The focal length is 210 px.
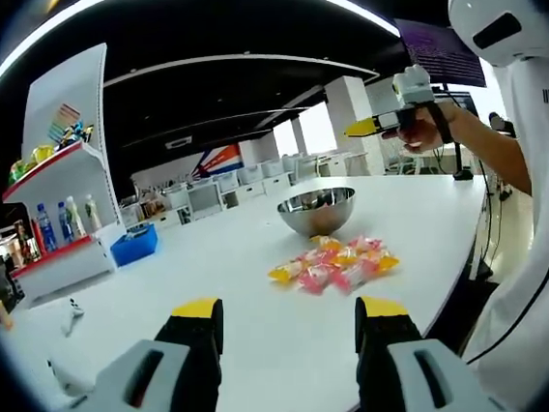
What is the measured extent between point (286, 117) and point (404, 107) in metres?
5.84

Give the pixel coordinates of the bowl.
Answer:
(316, 207)

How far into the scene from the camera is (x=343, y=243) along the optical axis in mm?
422

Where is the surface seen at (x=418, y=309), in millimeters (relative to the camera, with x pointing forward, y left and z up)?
(178, -172, -129)

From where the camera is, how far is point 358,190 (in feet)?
2.77

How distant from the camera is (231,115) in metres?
4.81

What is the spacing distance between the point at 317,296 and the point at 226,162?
5.88 m

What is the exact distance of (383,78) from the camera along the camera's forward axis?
3909mm

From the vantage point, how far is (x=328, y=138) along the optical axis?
5.05 metres

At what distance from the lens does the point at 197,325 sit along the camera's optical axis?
0.08 m

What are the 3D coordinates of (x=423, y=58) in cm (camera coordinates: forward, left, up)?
(56.5, -68.7, 69.6)

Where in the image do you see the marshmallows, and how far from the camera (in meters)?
(335, 262), 0.319 meters

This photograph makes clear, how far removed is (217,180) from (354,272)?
238.7cm

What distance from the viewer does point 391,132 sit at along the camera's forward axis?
1.044 ft

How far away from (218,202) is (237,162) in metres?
3.72

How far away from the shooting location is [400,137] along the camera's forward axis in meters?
0.31

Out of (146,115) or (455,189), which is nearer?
(455,189)

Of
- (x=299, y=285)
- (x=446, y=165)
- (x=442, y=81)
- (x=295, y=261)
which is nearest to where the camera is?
(x=299, y=285)

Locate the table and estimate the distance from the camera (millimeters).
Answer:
(260, 354), 196 millimeters

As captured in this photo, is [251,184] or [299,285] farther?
[251,184]
